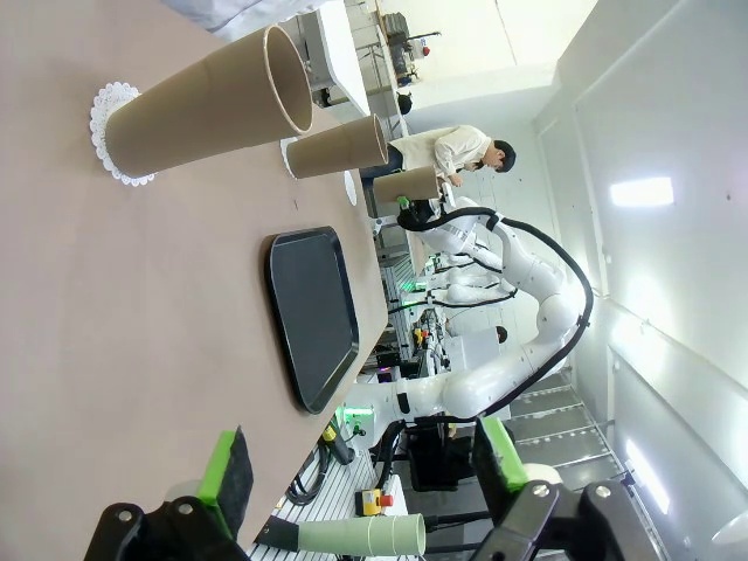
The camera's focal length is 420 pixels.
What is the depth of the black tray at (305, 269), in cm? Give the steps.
Real size: about 27.2 cm
Edges: (296, 232), (331, 394)
Size in pixels = sqrt((331 - 296)^2 + (394 - 232)^2) = 166 px
Distance from the camera = focal length * real size / size in pixels = 420 * 27.2 / 166 = 68.8 cm
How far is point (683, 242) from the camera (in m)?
2.34
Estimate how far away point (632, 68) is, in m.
2.35
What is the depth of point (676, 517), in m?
2.44
